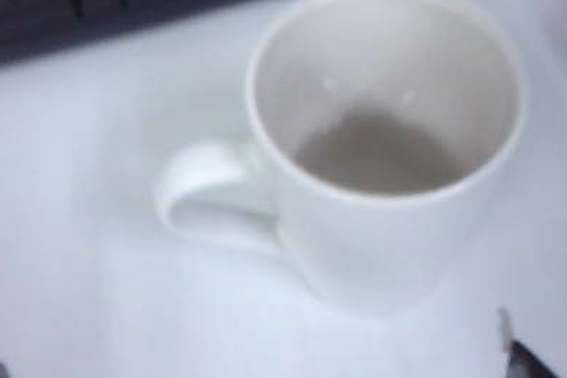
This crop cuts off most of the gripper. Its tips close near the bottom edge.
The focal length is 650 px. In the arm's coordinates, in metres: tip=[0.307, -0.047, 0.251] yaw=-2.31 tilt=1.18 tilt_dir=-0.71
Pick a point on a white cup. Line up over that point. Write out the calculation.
White cup: at (383, 145)
Where the gripper would land: below the image
Offset right in the image ≈ 0.031 m
Offset up in the image ≈ 0.137 m
Image right, in the arm's axes = (cos(yaw), sin(yaw)) = (cos(-2.31), sin(-2.31)) = (-0.674, -0.739)
Image up, in the arm's axes = (-sin(yaw), cos(yaw)) = (0.739, -0.674)
Move = offset right · image right + offset up · image up = 0.031 · (-0.674, -0.739) + 0.137 · (0.739, -0.674) = (0.080, -0.115) m
Target = tip + move = (0.307, -0.047) + (0.080, -0.115) = (0.387, -0.162) m
Distance to move = √(0.080² + (-0.115)²) = 0.140 m
Lined up before the move (within 0.02 m)? 0.140 ≥ 0.02, so no
